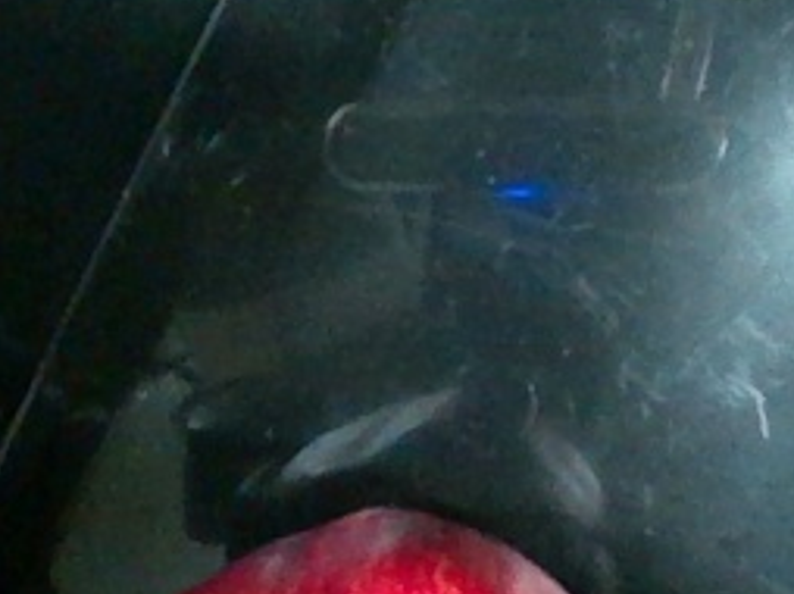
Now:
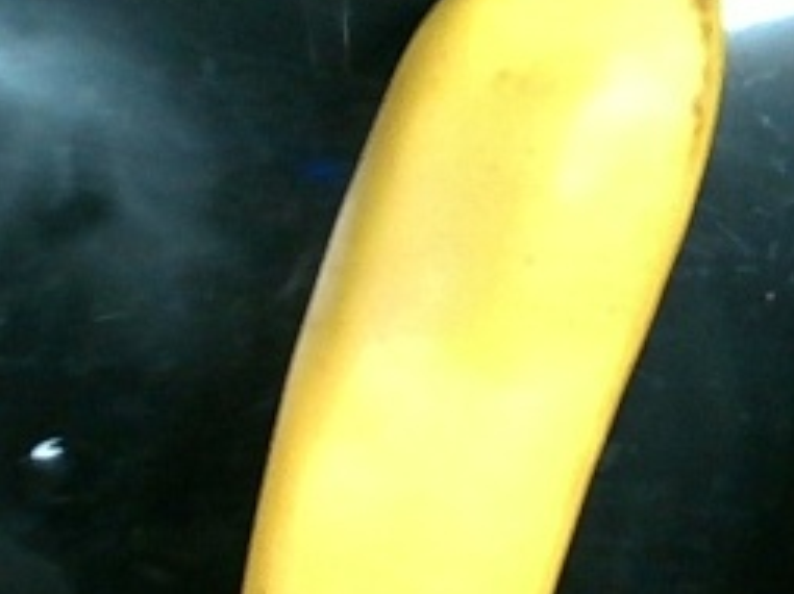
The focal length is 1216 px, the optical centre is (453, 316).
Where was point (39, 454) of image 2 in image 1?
out of view
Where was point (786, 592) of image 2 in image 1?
out of view
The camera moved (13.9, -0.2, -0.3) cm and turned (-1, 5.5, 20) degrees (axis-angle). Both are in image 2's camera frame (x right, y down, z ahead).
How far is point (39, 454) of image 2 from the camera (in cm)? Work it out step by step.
In image 1: out of view, so can't triangulate
Estimated depth: about 18.9 cm
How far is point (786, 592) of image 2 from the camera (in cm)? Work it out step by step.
In image 1: out of view, so can't triangulate
Estimated depth: about 20.3 cm
